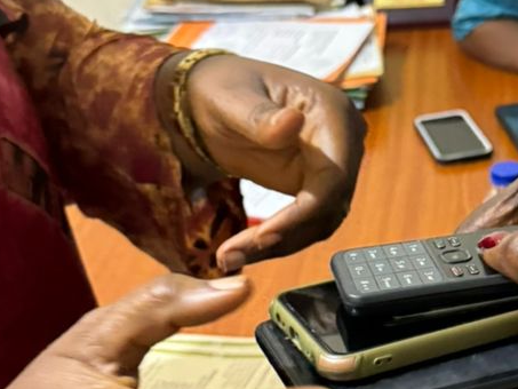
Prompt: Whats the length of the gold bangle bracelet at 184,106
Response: 70 mm

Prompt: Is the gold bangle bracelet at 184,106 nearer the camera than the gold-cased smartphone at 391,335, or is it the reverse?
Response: the gold-cased smartphone

